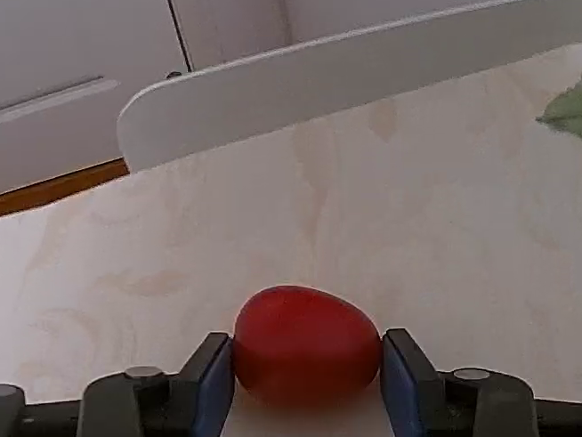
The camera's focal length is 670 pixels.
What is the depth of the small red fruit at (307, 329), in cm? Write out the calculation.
Physical span ≈ 2.7 cm
Edge pixels: (307, 287), (307, 407)
Apparent span = 407 - 287 = 120 px
Distance from the camera = focal length × physical span / apparent span = 670 × 2.7 / 120 = 15.1 cm
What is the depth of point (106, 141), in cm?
128.1
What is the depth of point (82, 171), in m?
1.317
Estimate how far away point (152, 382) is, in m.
0.107
